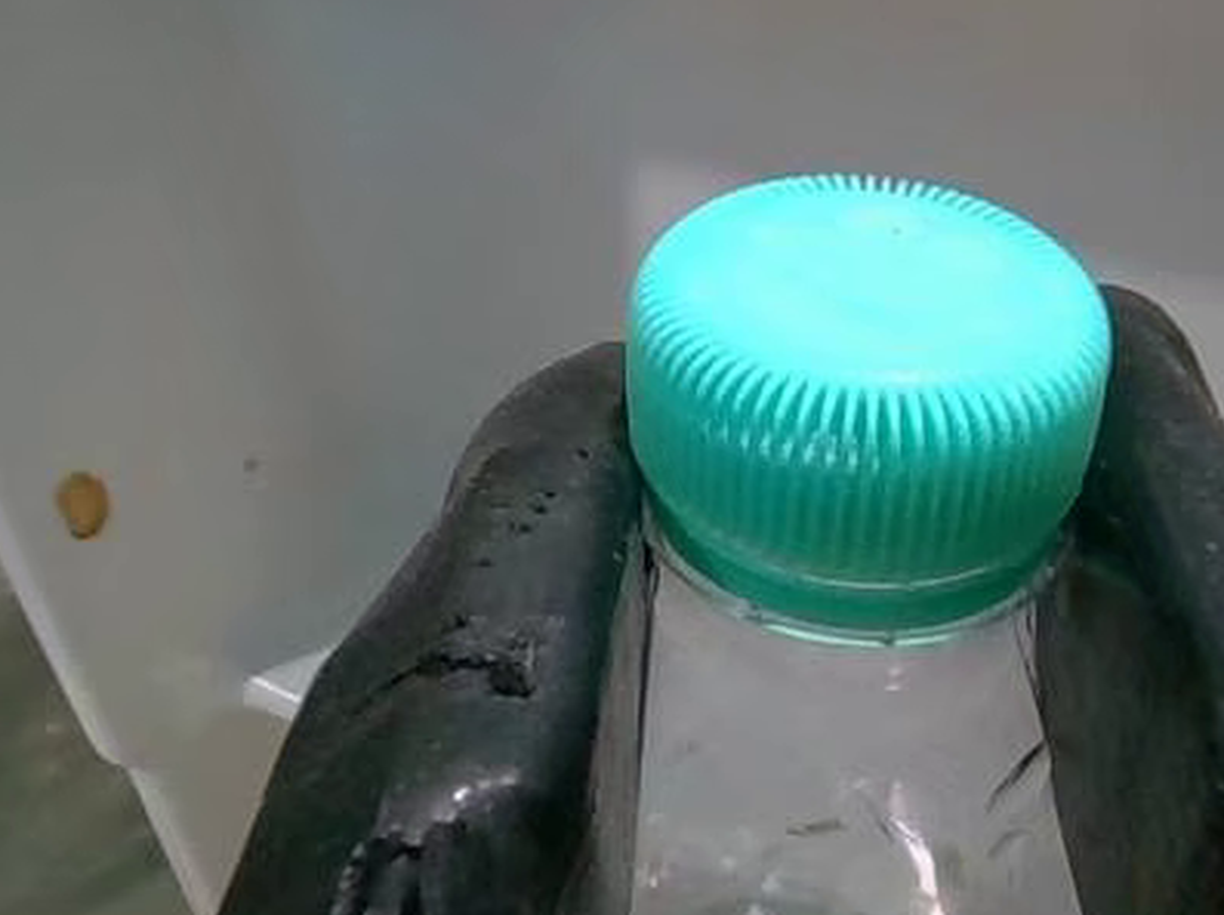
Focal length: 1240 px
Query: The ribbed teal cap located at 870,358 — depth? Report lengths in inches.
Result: Seen from the camera, the ribbed teal cap located at 870,358 lies at a depth of 2.7 inches.
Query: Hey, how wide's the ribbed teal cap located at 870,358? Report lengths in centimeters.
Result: The breadth of the ribbed teal cap located at 870,358 is about 2.8 centimeters.
